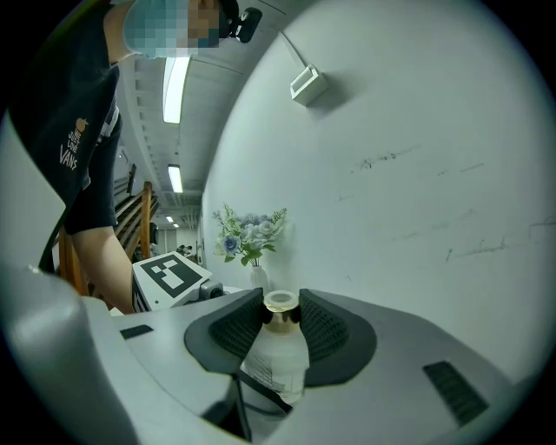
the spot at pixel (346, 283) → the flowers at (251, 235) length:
25.4 cm
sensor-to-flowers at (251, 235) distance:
35.1 cm
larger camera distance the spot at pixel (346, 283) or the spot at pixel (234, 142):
The spot at pixel (234, 142)
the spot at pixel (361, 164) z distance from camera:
19.7 cm
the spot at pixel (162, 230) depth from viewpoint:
417.8 cm
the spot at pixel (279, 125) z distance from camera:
39.0 cm
